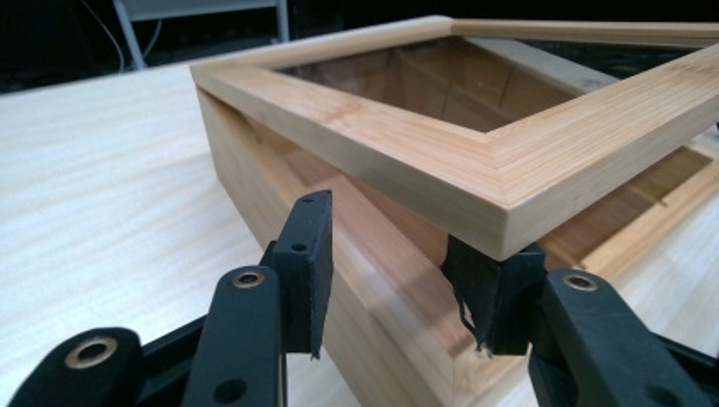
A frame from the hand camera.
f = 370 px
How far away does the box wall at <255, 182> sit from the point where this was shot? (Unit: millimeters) roughly 198mm
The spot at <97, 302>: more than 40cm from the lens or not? nope
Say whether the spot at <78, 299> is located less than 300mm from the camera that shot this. yep
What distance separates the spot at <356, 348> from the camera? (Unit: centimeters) roughly 14.2cm
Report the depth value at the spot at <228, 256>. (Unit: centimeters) roughly 22.7cm
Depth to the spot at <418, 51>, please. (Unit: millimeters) roughly 320mm
